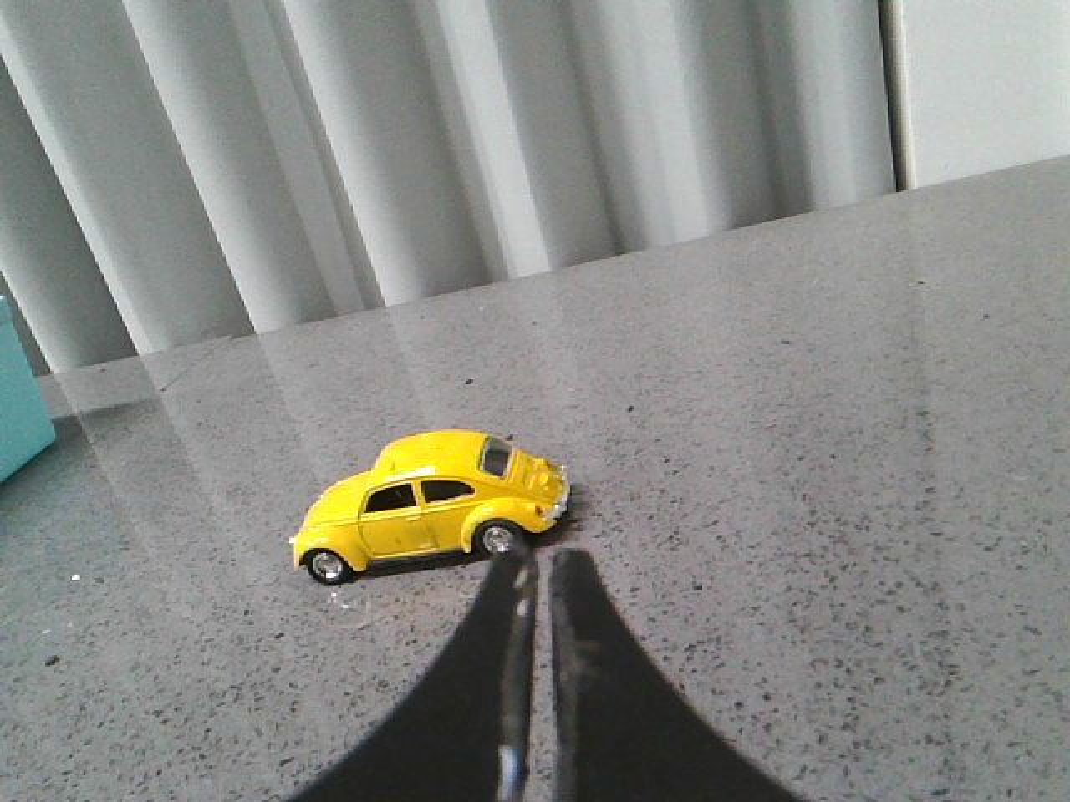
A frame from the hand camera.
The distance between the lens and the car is 29.4 cm.
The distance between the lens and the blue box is 53.6 cm.
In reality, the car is 4.6 cm wide.
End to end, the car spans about 10.1 cm.
